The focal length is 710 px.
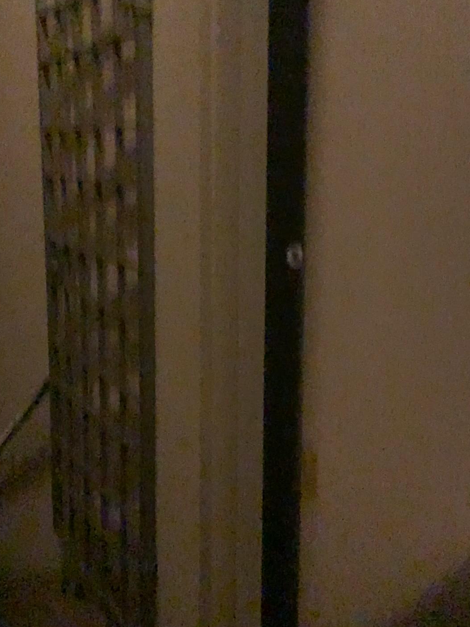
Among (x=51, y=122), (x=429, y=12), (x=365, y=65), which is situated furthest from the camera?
(x=51, y=122)

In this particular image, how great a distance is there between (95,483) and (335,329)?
106 cm

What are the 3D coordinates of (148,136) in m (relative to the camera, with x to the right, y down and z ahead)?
(-0.21, -0.43, 1.71)

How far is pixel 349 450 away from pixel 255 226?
0.80 meters

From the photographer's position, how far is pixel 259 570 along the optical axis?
168 cm

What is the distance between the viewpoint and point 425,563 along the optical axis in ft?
7.91

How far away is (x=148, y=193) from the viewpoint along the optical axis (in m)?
1.74

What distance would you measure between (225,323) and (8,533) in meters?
2.93

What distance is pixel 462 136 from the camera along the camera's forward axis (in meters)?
2.15

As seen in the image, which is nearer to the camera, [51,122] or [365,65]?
[365,65]

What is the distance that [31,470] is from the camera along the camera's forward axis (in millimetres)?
3730

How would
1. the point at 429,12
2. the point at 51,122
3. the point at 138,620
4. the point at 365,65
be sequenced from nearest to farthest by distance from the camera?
the point at 365,65 < the point at 429,12 < the point at 138,620 < the point at 51,122

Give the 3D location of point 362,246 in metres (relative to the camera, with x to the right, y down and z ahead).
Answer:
(0.34, -0.18, 1.88)

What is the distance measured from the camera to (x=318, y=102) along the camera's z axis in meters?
1.65

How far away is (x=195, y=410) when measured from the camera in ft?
5.59

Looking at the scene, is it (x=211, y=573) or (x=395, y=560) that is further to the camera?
(x=395, y=560)

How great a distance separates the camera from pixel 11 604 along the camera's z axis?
227 centimetres

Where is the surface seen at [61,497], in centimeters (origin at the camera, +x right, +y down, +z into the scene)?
(-70, 74, 290)

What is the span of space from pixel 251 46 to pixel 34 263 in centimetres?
282

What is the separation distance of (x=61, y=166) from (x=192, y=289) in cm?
112

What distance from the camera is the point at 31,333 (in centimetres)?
415

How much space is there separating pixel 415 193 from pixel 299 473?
2.88 feet
